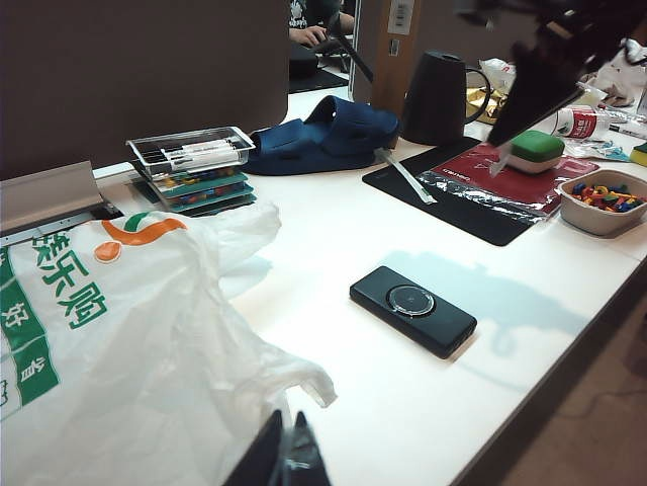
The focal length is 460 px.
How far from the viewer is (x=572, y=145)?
1042 millimetres

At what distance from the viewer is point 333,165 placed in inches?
33.45

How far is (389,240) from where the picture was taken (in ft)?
2.21

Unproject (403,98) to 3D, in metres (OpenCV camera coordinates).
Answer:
(0.143, -0.290, 0.917)

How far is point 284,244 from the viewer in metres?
0.65

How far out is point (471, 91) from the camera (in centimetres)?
117.8

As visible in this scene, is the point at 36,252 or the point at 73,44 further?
the point at 73,44

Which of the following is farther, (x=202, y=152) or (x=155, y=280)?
(x=202, y=152)

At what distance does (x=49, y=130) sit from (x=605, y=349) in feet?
4.15

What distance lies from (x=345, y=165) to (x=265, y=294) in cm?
38.2

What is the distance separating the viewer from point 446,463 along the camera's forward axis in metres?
0.39

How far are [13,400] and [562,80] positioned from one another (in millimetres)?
434

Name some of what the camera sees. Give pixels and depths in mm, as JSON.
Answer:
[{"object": "black cylinder", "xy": [435, 96], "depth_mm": 954}, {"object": "black mat", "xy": [455, 197], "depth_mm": 790}]

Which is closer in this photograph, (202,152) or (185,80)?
(202,152)

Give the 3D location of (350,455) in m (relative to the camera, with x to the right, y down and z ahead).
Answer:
(0.015, 0.179, 0.393)

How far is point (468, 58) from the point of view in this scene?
4.220 feet

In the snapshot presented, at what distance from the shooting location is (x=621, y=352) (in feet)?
3.73

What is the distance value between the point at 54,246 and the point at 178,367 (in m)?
0.13
